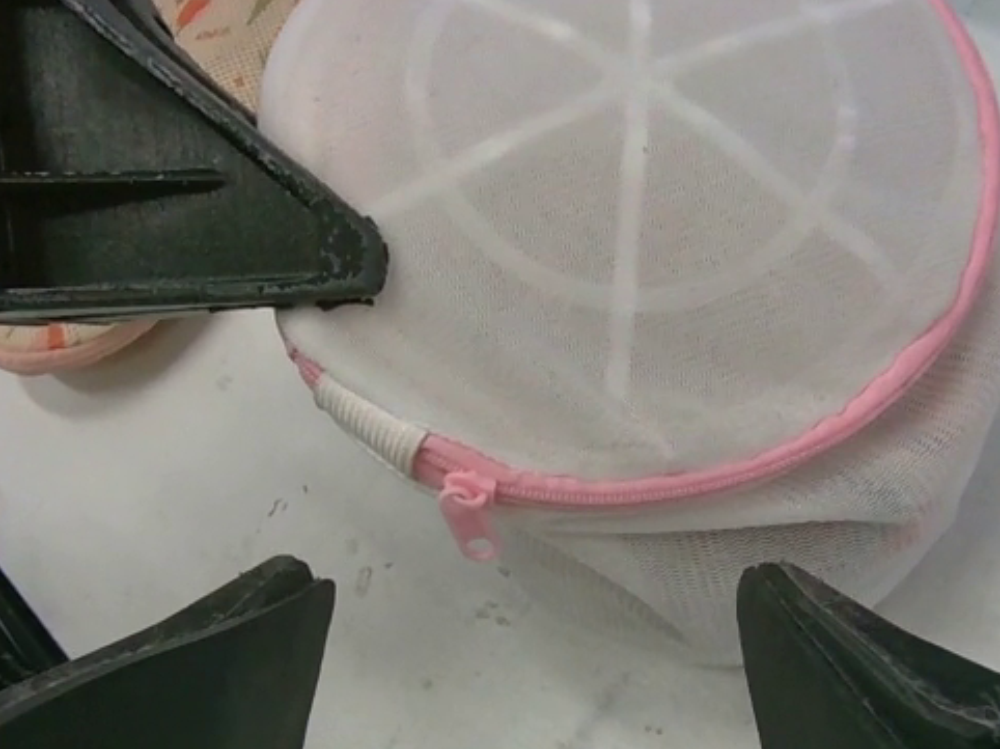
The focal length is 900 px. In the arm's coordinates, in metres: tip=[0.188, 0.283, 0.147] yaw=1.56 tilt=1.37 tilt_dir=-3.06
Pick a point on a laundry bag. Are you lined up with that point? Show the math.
Laundry bag: at (673, 364)
Going straight down, the gripper lands at: (738, 731)
Error right in the image ~ 0.022 m (as if seen from straight overhead; perspective puts the point's pixel left of the landing spot)
Error up in the image ~ 0.047 m
Image right, in the arm's axes = (cos(yaw), sin(yaw)) = (cos(1.56), sin(1.56)) = (0.011, 1.000)
Image up, in the arm's axes = (-sin(yaw), cos(yaw)) = (-1.000, 0.011)
Move = error right * image right + error up * image up = 0.022 * (0.011, 1.000) + 0.047 * (-1.000, 0.011) = (-0.047, 0.023) m
New position = tip + move = (0.188, 0.283) + (-0.047, 0.023) = (0.141, 0.306) m
Length of the move = sqrt((-0.047)**2 + 0.023**2) = 0.052 m
Lined up (within 0.02 m)? 0.052 >= 0.02, so no
